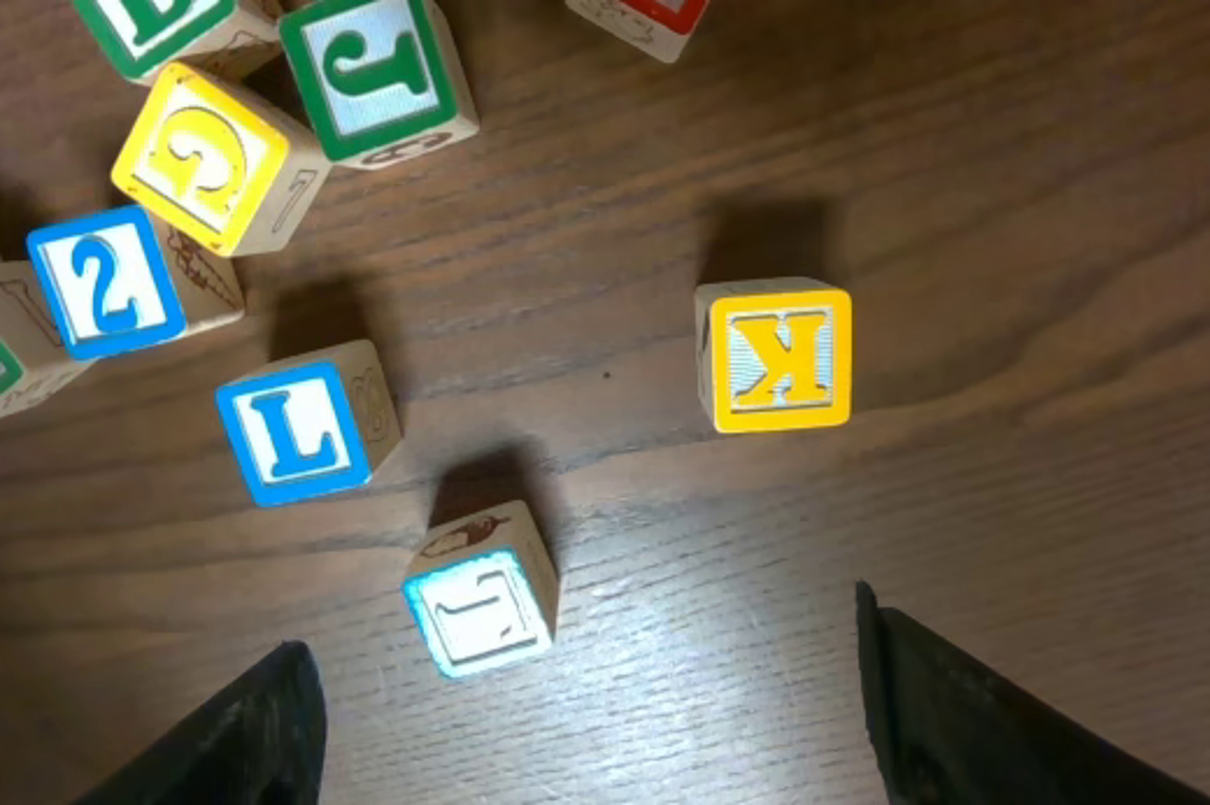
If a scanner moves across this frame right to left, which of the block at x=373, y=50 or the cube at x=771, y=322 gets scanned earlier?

the cube

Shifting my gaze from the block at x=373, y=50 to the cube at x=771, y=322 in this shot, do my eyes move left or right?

right

